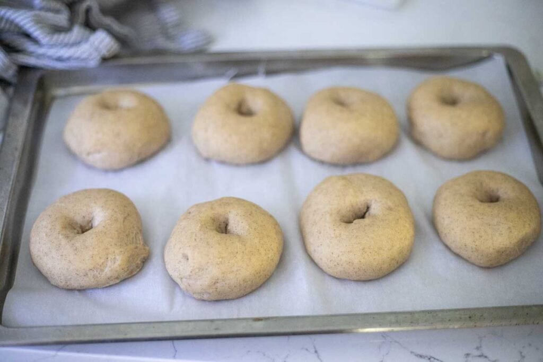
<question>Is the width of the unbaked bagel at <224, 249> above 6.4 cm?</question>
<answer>Yes.</answer>
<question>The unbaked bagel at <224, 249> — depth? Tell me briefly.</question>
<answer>It's about 59.3 cm away.</answer>
